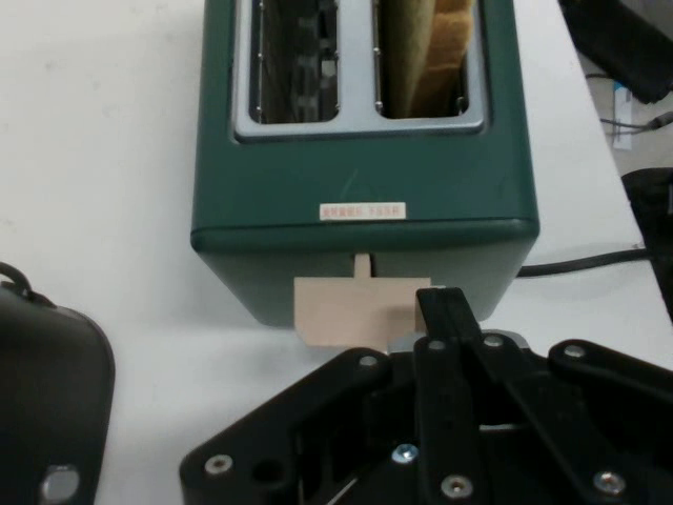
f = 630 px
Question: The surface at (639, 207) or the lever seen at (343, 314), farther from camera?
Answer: The surface at (639, 207).

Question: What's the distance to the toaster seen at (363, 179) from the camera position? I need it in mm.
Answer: About 222 mm.

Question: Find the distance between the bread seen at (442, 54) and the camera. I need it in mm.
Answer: About 232 mm.

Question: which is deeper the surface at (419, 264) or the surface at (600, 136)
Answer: The surface at (600, 136).

